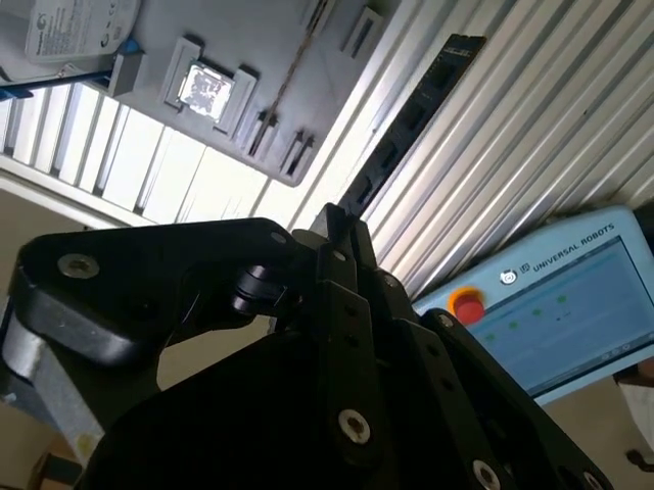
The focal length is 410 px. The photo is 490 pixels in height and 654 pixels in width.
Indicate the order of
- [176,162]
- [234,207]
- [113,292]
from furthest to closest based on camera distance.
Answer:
[234,207]
[176,162]
[113,292]

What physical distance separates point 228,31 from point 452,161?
222mm

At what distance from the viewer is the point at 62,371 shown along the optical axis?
0.06 meters

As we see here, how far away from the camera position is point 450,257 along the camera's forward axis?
16.71 inches

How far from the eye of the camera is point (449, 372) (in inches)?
3.31

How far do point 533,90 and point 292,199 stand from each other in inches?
9.20

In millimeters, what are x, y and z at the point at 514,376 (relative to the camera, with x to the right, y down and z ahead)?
(221, 155, 471)

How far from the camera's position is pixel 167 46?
314 mm

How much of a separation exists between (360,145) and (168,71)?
0.556 feet

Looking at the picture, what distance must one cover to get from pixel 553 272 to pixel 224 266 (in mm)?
399

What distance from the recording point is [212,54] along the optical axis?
1.045ft

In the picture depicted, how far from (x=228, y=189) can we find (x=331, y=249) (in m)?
0.29

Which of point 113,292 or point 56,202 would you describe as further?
point 56,202

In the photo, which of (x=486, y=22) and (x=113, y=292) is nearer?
(x=113, y=292)

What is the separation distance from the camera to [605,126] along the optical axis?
1.186 ft

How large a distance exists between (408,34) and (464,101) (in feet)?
0.25

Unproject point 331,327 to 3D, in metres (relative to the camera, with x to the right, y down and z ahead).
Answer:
(0.001, 0.017, 0.081)

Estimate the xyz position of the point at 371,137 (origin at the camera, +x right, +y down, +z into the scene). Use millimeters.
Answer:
(40, -96, 362)

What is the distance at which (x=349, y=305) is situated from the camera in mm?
92

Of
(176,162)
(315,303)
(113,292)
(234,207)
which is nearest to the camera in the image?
(113,292)

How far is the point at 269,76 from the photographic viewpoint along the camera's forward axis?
1.070 feet

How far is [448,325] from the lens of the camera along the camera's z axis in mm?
113

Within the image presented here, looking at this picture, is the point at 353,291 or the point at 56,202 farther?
the point at 56,202
